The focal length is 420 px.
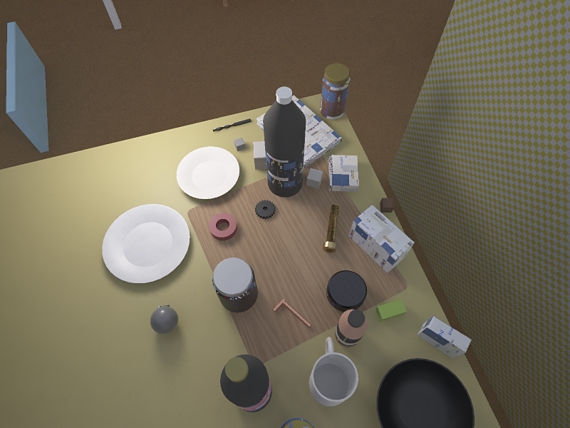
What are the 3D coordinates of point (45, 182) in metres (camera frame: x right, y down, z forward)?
(-0.608, -0.081, 1.059)

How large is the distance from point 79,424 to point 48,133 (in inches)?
60.76

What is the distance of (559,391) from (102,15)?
264.5 centimetres

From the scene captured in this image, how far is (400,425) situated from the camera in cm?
78.8

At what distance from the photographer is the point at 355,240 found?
38.00 inches

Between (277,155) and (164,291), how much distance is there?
38.9cm

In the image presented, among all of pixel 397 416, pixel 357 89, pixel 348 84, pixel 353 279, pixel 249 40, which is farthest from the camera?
pixel 249 40

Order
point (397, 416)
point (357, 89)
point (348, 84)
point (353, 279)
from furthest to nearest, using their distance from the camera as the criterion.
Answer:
point (357, 89) → point (348, 84) → point (353, 279) → point (397, 416)

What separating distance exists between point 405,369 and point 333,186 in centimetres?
44.0

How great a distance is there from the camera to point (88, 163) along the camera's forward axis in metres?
1.085

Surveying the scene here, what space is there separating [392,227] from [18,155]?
175.4cm

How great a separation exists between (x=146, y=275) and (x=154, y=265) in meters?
0.032

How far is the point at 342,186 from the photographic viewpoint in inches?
40.14

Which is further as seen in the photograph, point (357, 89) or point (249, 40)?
point (249, 40)

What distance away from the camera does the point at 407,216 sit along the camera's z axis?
1695mm

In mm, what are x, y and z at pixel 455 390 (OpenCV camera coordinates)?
(323, 334, 788)

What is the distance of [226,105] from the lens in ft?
6.572

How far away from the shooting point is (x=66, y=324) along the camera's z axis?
0.887m

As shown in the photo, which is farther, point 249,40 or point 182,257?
point 249,40

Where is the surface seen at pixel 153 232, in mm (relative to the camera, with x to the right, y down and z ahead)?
(-311, 45, 985)

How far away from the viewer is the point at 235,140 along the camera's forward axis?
1089 millimetres

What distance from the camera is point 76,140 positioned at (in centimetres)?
190.9
